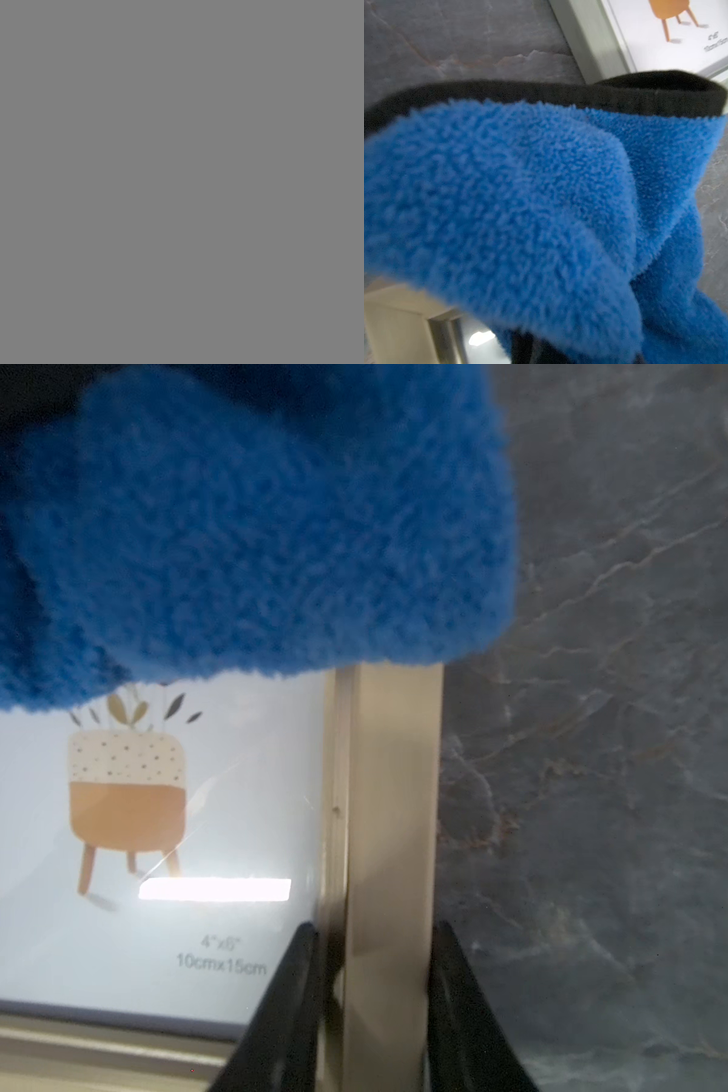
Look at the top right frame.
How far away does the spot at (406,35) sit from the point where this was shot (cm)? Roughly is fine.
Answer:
11 centimetres
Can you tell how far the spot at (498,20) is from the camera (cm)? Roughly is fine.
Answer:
11 centimetres
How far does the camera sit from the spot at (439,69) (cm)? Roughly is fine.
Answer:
11 centimetres
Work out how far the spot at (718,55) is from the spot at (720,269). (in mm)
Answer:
147 millimetres
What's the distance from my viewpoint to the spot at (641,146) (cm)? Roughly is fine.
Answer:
6 centimetres
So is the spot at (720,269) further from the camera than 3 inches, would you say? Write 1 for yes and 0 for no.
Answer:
1
